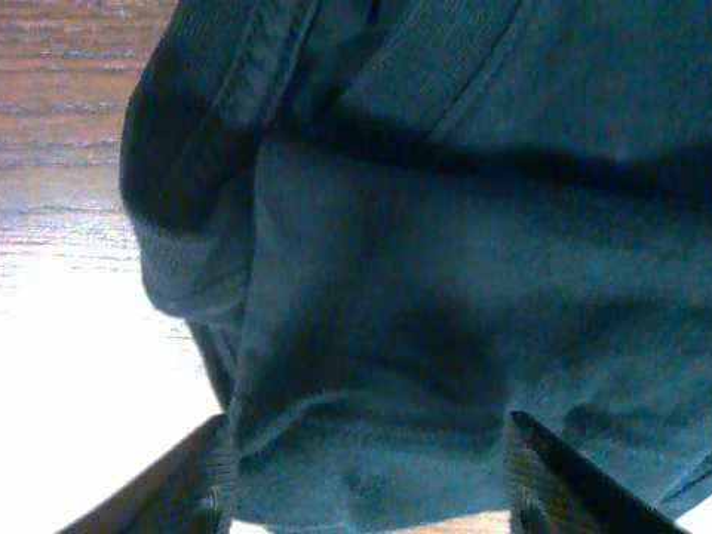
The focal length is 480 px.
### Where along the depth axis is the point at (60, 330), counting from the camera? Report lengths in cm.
12.1 cm

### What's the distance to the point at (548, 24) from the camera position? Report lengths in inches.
3.2 in

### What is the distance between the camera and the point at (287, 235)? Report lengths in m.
0.092 m

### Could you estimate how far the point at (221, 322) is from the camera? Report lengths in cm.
10.3 cm

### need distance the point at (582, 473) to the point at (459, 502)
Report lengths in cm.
4.9 cm

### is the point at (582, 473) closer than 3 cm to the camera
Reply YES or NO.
NO

